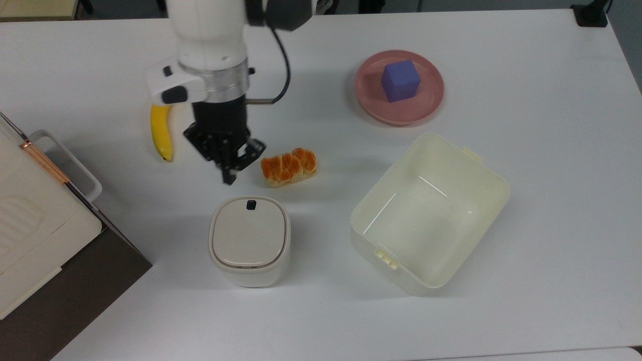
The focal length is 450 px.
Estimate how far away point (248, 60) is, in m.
0.563
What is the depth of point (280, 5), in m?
0.553
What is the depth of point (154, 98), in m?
0.536
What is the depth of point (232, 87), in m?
0.556
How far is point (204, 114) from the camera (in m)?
0.585
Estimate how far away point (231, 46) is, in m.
0.523
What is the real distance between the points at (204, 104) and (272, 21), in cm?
13.9
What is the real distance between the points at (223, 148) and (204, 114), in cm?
7.4
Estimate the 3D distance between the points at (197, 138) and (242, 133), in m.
0.088
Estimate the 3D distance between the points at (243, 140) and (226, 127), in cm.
3.8
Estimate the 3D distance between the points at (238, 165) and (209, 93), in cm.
14.6
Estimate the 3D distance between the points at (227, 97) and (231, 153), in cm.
11.7
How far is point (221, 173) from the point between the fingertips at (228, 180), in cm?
2.8
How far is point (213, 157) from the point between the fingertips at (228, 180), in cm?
5.8
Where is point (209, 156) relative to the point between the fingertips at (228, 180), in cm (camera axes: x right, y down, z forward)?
-2.1, -3.7, -4.1
